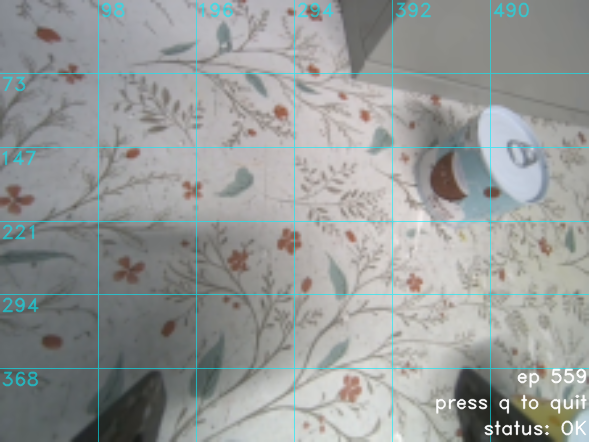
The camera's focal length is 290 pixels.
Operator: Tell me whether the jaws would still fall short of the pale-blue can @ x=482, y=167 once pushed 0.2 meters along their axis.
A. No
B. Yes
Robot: A
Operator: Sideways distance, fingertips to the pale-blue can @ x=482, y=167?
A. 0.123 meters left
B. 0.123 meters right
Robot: B
